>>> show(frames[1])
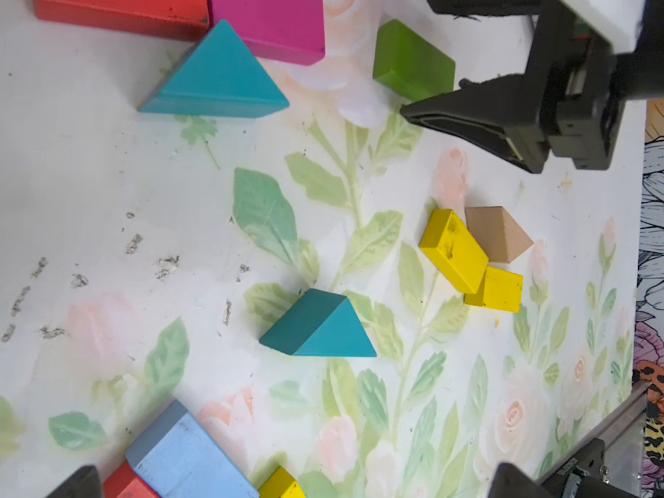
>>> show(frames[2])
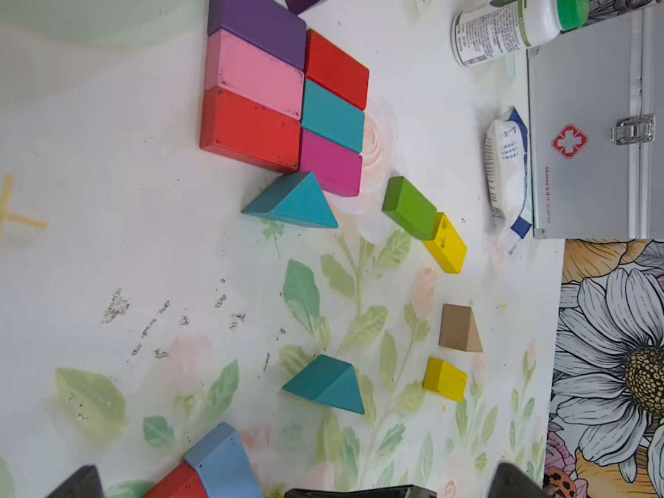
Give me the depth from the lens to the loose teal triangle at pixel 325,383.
~259 millimeters
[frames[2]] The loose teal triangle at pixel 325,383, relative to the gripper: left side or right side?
right
